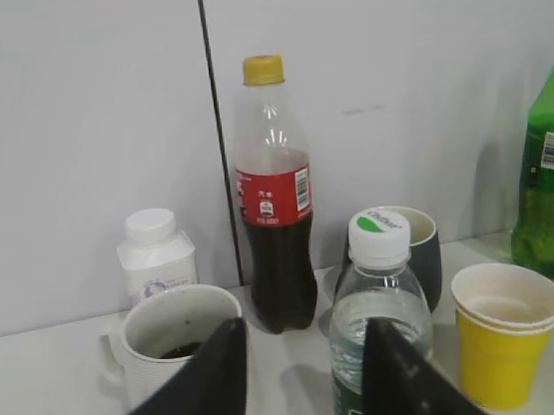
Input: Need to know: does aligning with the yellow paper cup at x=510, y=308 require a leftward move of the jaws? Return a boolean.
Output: false
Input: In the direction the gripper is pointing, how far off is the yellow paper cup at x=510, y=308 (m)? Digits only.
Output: 0.22
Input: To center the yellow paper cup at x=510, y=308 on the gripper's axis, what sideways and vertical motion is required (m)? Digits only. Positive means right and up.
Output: 0.16, -0.12
